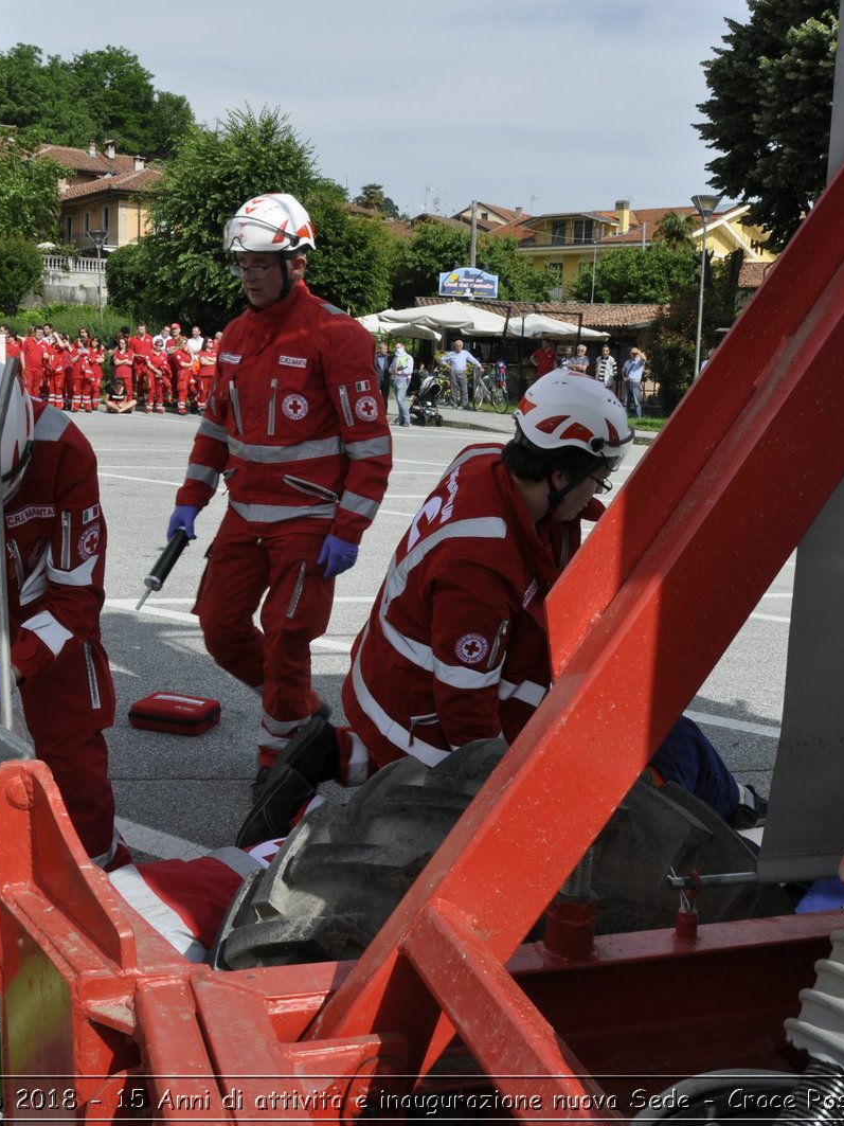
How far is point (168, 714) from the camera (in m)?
5.480
